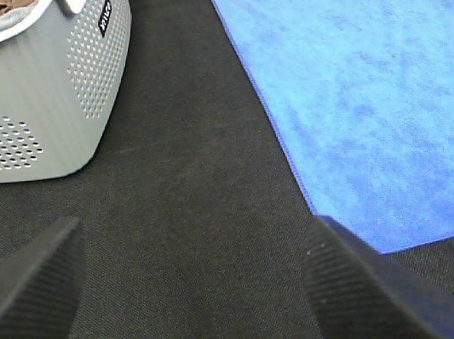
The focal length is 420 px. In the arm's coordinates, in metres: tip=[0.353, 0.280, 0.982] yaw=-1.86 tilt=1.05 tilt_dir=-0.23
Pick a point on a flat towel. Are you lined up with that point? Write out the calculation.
Flat towel: pixel (348, 78)
Spot straight below the gripper: below the image
Gap right in the image: about 0.168 m
Gap up in the image: about 0.326 m
Image right, in the arm's axes = (cos(yaw), sin(yaw)) = (cos(-1.86), sin(-1.86)) = (-0.285, -0.958)
Image up, in the arm's axes = (-sin(yaw), cos(yaw)) = (0.958, -0.285)
Move = gap right * image right + gap up * image up = 0.168 * (-0.285, -0.958) + 0.326 * (0.958, -0.285) = (0.264, -0.254) m
Target = tip + move = (0.353, 0.280) + (0.264, -0.254) = (0.617, 0.026) m
Length of the move = sqrt(0.264^2 + (-0.254)^2) = 0.366 m
Lined up (within 0.02 m)? 0.366 >= 0.02, so no
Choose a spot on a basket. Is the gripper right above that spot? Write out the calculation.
Basket: pixel (34, 113)
Spot straight below the gripper: below the image
Gap right in the image: about -0.154 m
Gap up in the image: about 0.201 m
Image right, in the arm's axes = (cos(yaw), sin(yaw)) = (cos(-1.86), sin(-1.86)) = (-0.285, -0.958)
Image up, in the arm's axes = (-sin(yaw), cos(yaw)) = (0.958, -0.285)
Move = gap right * image right + gap up * image up = -0.154 * (-0.285, -0.958) + 0.201 * (0.958, -0.285) = (0.236, 0.090) m
Target = tip + move = (0.353, 0.280) + (0.236, 0.090) = (0.589, 0.370) m
Length of the move = sqrt(0.236^2 + 0.090^2) = 0.253 m
Lined up (within 0.02 m)? 0.253 >= 0.02, so no
